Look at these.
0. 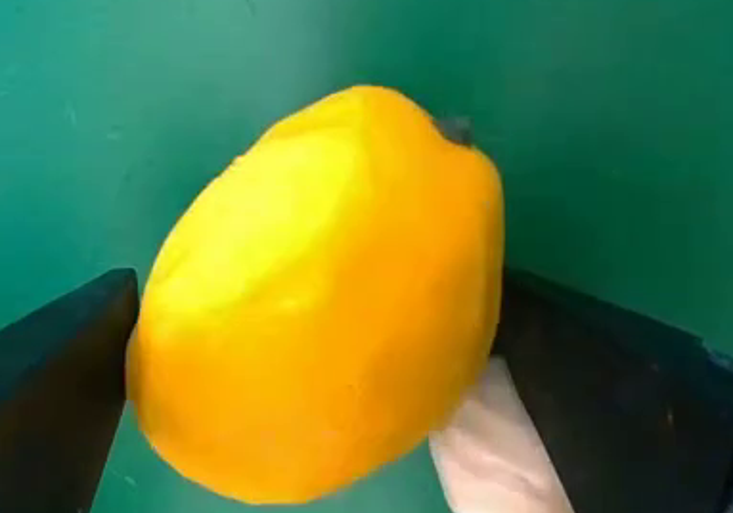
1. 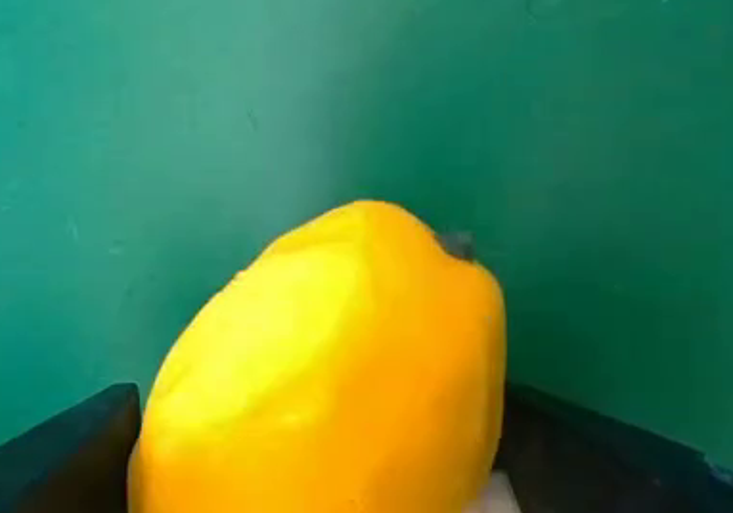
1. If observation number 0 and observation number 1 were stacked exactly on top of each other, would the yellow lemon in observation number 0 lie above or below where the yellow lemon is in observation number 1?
Above
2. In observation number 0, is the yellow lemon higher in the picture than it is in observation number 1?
Yes
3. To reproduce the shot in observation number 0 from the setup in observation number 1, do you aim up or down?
Down
